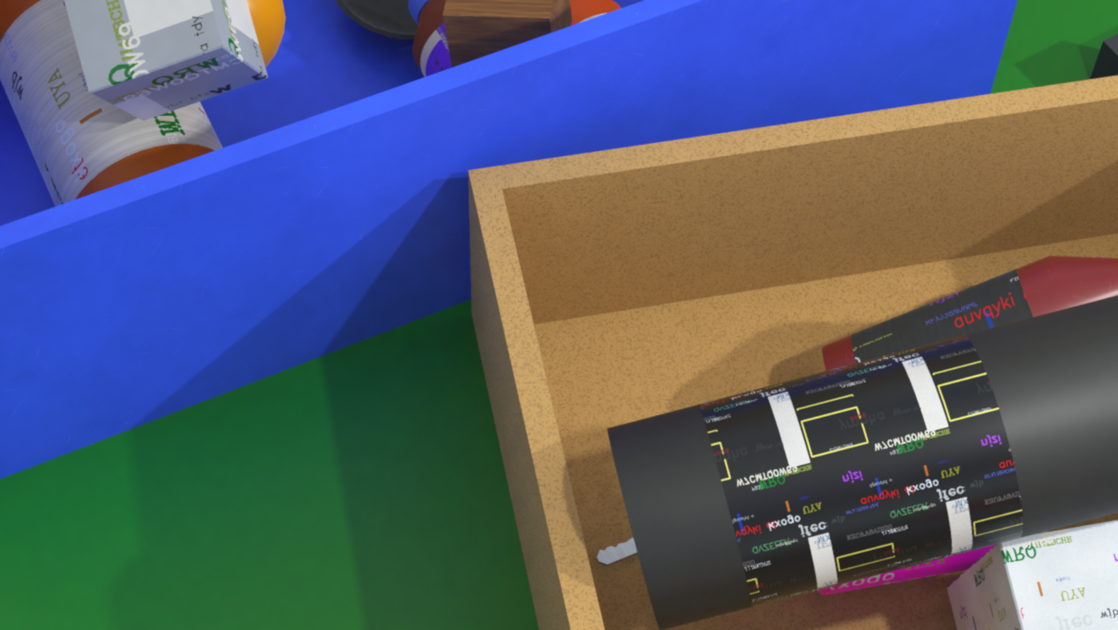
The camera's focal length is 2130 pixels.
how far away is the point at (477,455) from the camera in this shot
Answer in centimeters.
104.4
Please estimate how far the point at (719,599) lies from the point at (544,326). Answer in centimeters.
24.9
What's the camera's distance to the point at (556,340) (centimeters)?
107.9
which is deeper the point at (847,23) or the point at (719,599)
point at (847,23)
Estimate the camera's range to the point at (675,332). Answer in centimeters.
108.3
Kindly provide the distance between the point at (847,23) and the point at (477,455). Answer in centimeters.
28.1
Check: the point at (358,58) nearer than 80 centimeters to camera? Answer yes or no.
No
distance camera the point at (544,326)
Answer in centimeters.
108.3
